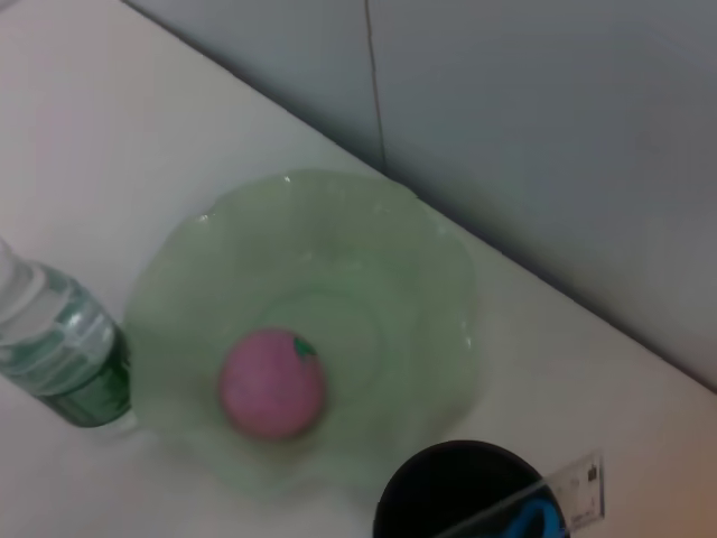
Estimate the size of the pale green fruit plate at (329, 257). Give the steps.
Real size ≈ 21.0 cm
Edge pixels: (129, 343), (474, 319)
Size in pixels = sqrt((474 - 129)^2 + (343 - 319)^2) = 346 px
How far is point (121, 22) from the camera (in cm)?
65.7
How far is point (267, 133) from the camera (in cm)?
56.3
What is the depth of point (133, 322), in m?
0.42
